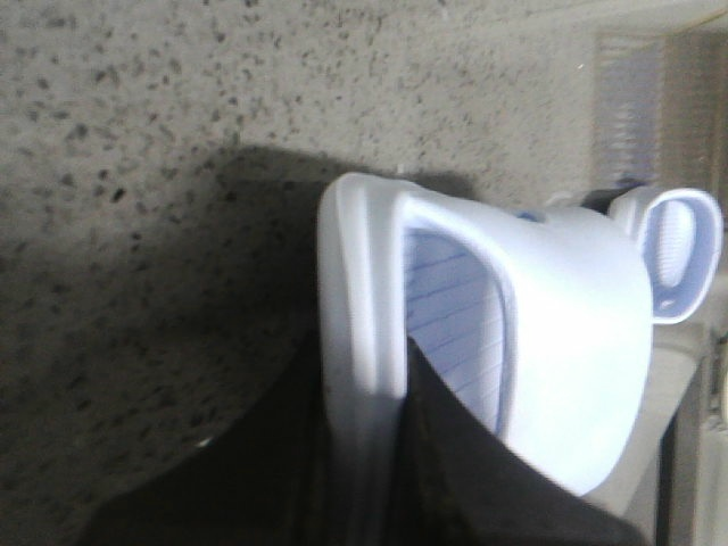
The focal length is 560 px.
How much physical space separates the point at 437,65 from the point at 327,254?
0.11 metres

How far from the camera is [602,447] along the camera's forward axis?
19.5cm

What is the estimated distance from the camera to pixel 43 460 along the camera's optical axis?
94 millimetres

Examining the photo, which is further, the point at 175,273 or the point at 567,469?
the point at 567,469

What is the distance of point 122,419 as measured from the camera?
104mm

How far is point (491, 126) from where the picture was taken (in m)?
0.23

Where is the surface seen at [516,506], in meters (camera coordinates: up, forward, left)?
(-0.028, 0.060, -0.016)

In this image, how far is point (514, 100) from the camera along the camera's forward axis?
249 millimetres

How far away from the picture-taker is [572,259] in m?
0.19

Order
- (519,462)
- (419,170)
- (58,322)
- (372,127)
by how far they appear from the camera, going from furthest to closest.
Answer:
(419,170) → (372,127) → (58,322) → (519,462)

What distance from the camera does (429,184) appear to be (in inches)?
7.57

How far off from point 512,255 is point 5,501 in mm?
120

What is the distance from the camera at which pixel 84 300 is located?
3.85 inches

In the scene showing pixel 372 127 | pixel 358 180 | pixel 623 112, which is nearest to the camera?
pixel 358 180

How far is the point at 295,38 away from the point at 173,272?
0.214 feet

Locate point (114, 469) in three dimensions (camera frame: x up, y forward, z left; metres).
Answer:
(-0.041, 0.104, 0.046)

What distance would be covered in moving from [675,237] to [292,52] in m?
0.37

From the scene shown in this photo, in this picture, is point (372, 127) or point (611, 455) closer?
point (372, 127)

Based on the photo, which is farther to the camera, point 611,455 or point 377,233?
point 611,455

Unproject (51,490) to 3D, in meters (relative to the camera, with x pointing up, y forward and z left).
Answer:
(-0.041, 0.095, 0.053)

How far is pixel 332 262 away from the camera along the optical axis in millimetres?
104

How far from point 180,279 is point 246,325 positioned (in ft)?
0.07
